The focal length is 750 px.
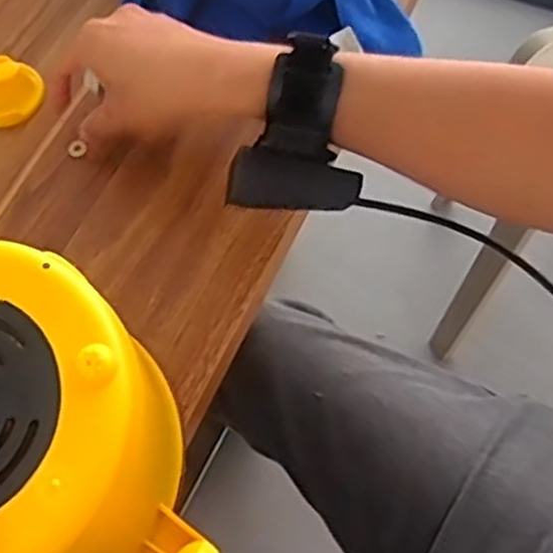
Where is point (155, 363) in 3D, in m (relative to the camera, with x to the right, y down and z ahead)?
(-0.070, 0.049, 0.433)

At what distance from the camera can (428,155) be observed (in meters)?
0.39

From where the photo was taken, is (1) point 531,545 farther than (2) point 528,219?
Yes

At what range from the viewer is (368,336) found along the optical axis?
1.20m

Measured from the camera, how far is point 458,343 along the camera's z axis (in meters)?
1.19

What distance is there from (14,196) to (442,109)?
279mm

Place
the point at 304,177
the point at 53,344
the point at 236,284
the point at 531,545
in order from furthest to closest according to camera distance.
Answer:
the point at 531,545, the point at 236,284, the point at 304,177, the point at 53,344

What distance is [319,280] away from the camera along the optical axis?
119.6 centimetres

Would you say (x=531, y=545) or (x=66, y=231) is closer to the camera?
(x=66, y=231)

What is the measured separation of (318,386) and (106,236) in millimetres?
234

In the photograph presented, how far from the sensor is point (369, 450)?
1.937 feet

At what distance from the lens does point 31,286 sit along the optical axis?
326 millimetres

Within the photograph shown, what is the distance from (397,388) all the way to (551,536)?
14.2 centimetres

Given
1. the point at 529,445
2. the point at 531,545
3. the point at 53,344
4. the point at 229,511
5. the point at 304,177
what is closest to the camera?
the point at 53,344

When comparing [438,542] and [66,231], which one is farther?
[438,542]

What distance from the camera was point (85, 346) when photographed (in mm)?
312

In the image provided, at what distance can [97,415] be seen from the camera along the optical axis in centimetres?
30.5

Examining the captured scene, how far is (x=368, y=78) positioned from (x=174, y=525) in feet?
0.80

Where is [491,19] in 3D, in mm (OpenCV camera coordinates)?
(424, -511, 1479)

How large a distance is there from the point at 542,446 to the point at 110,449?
398 mm

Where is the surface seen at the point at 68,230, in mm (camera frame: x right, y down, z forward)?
(-134, -29, 469)

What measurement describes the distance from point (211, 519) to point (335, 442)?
0.49 meters

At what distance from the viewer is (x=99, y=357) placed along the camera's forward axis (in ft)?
1.01
